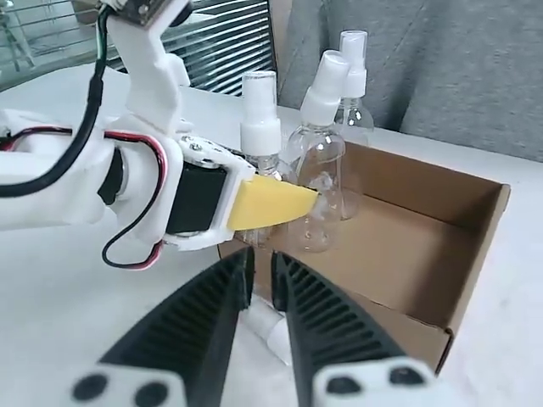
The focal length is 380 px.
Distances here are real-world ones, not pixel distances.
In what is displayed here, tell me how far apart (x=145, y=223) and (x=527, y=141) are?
1.231 ft

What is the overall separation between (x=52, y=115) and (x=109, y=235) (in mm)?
317

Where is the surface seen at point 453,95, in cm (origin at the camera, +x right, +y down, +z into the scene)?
(17.8, -11.1, 39.4)

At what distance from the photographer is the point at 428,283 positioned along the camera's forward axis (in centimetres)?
26.9

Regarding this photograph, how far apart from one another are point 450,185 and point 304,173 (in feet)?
0.392

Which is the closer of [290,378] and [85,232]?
[290,378]

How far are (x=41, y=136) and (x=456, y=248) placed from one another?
278mm

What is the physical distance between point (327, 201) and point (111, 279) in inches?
6.70

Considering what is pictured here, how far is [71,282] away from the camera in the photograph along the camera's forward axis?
28.2 cm

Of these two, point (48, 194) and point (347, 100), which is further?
point (347, 100)

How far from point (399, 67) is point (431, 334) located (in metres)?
0.330

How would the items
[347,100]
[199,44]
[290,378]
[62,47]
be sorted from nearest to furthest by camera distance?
[290,378] < [347,100] < [62,47] < [199,44]

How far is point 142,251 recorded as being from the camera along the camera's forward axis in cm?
31.0

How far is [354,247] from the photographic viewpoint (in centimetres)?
30.1

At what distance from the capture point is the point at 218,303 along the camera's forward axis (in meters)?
0.103

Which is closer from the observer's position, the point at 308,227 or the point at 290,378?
the point at 290,378

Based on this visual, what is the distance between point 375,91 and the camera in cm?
45.6

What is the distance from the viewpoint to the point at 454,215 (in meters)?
0.307

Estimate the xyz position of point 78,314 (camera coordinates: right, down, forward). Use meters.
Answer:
(-0.135, 0.074, 0.258)

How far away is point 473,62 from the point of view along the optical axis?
370 mm

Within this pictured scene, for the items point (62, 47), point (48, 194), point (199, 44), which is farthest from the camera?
point (199, 44)

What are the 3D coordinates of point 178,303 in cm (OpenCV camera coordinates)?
(-2.7, 2.6, 10.1)

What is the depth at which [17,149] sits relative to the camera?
142 millimetres
